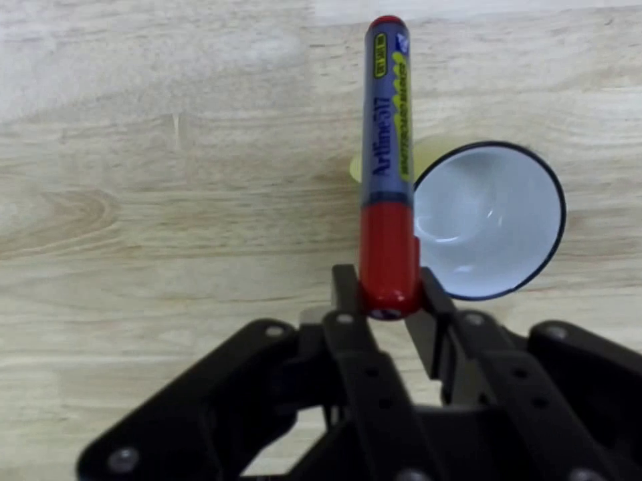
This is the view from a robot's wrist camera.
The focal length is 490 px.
**What depth does the camera see the barrel at x=387, y=137 at? Reply in plain English.**
The distance from the camera to the barrel at x=387, y=137 is 6.8 inches.

**camera to the spot at pixel x=122, y=272 distance pls
Reply in plain English.**
The distance from the camera to the spot at pixel x=122, y=272 is 15.2 inches.

**Where along the depth axis is the spot at pixel x=118, y=357, counting from the camera? Reply in plain English.**
In this image, the depth of the spot at pixel x=118, y=357 is roughly 16.1 inches.

**Compute the depth of the spot at pixel x=430, y=133 in camera coordinates. Reply in plain English.**
From the viewpoint of this photo, the spot at pixel x=430, y=133 is 14.1 inches away.

**Distance of the spot at pixel x=139, y=200 from the lens? Reply in plain English.**
Judging by eye, the spot at pixel x=139, y=200 is 14.4 inches from the camera.

